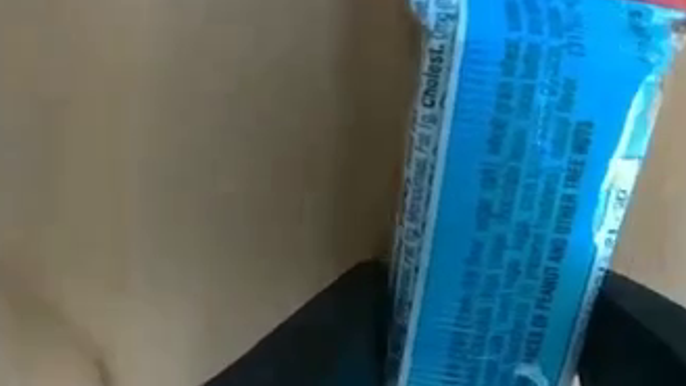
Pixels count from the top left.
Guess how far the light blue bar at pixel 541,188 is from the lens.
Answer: The light blue bar at pixel 541,188 sits about 8.3 centimetres away.
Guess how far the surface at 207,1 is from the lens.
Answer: The surface at 207,1 sits about 10.1 centimetres away.
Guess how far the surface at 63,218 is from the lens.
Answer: The surface at 63,218 sits about 11.5 centimetres away.
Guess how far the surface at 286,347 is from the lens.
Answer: The surface at 286,347 sits about 7.7 centimetres away.
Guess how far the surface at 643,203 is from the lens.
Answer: The surface at 643,203 sits about 10.3 centimetres away.
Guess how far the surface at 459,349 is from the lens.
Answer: The surface at 459,349 sits about 9.0 centimetres away.
